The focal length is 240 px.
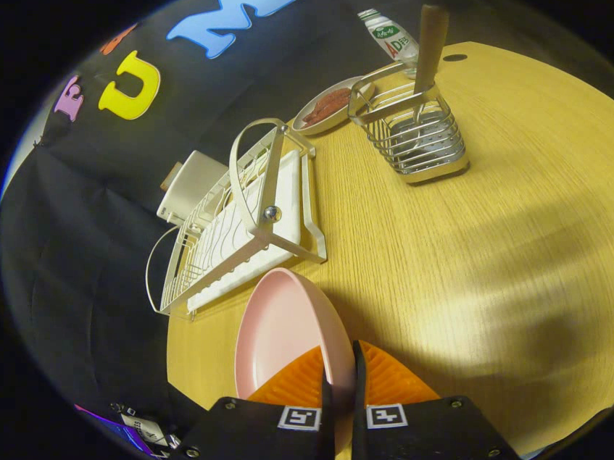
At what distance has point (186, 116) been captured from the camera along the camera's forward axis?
0.609 metres

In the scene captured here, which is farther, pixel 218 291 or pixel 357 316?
pixel 218 291

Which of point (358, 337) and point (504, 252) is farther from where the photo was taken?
point (358, 337)

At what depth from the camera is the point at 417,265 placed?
16.4 cm

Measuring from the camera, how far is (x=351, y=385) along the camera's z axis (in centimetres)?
8.8

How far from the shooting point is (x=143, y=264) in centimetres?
85.0

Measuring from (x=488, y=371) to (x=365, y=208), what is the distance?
202mm

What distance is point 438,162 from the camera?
174 mm

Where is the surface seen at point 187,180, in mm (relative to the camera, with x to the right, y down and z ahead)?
(-310, -148, 543)

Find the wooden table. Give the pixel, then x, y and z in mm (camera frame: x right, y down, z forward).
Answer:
(491,234), at (129, 0, 131)

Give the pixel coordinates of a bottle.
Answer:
(392, 36)

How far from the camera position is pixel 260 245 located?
20.3cm

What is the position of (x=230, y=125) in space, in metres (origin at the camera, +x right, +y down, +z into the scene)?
(-0.254, -0.377, 0.656)

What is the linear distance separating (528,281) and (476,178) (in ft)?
0.355

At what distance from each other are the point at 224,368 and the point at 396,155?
39.0 cm

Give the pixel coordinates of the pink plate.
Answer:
(283, 328)

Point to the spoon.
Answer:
(432, 39)

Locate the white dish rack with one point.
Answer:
[238, 219]

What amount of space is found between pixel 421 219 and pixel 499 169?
9.0cm

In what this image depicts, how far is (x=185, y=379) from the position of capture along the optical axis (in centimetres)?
39.5

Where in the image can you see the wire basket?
(422,136)

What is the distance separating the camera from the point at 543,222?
0.333 feet

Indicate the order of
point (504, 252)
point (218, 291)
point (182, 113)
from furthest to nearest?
point (182, 113) > point (218, 291) > point (504, 252)
